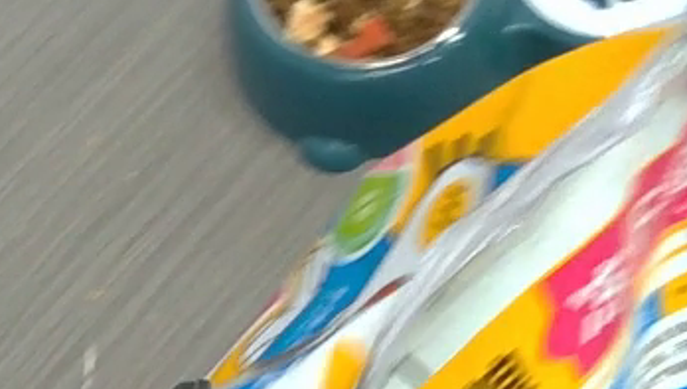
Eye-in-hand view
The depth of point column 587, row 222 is 17.0cm.
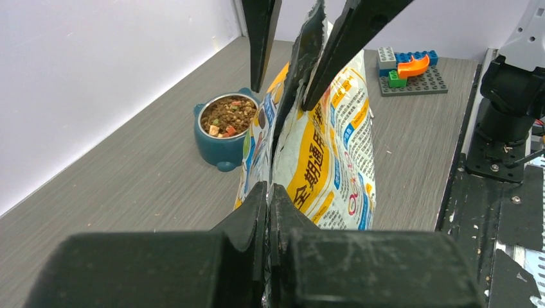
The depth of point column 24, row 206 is 55.0cm.
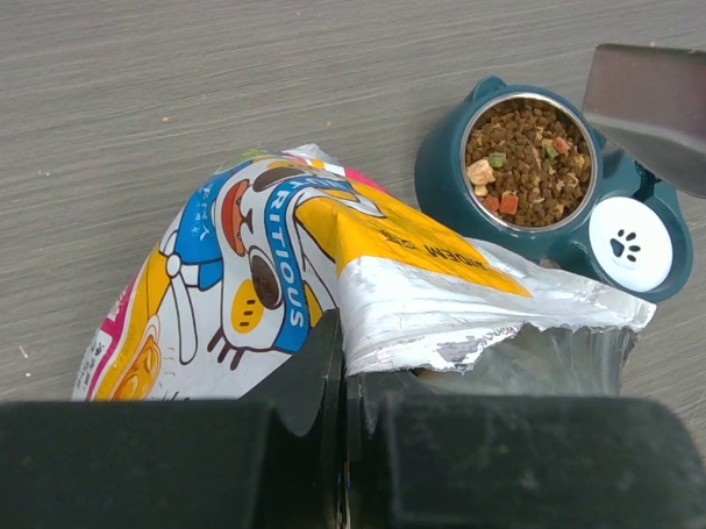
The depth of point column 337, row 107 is 47.2cm.
